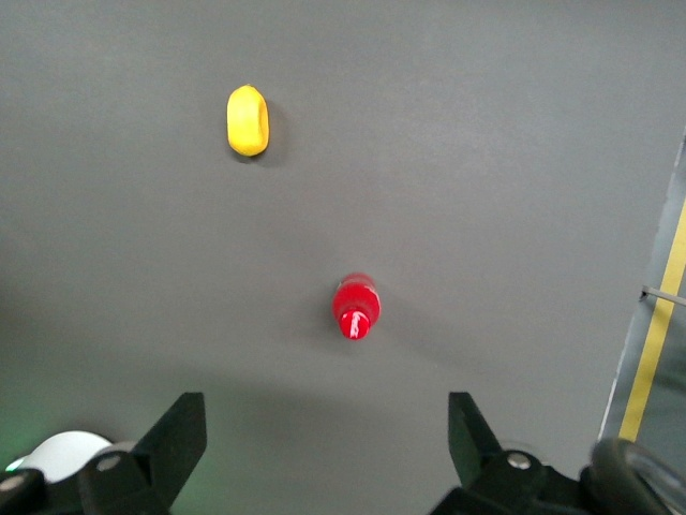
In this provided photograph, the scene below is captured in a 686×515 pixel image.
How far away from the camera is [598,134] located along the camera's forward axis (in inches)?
20.61

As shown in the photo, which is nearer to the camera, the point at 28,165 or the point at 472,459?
the point at 472,459

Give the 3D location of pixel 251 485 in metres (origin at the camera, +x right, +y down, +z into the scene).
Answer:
(-0.133, 0.312, 0.562)

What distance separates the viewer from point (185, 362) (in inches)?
21.64

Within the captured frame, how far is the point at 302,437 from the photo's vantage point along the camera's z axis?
0.556m

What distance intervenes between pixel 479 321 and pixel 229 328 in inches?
12.96

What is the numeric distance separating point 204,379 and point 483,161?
0.465m

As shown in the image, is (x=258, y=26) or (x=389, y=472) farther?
(x=389, y=472)

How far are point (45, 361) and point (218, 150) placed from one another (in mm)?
368

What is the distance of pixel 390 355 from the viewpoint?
1.793ft

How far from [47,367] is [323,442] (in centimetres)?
38.6

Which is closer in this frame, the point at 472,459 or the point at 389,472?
the point at 472,459

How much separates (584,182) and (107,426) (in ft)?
2.337

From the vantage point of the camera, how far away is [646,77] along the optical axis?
1.701ft

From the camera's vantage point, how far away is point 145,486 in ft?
0.275

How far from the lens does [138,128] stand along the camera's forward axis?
52.8 cm

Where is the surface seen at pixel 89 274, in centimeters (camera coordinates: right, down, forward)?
(-34.2, 2.1, 54.3)

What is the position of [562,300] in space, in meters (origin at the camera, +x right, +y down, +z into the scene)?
(0.281, 0.057, 0.540)

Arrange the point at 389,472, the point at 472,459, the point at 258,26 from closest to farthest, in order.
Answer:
1. the point at 472,459
2. the point at 258,26
3. the point at 389,472

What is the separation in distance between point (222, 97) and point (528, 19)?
15.72 inches

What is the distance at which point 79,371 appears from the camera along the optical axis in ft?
1.813

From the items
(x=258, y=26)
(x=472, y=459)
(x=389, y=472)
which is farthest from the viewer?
(x=389, y=472)

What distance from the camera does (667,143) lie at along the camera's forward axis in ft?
1.719
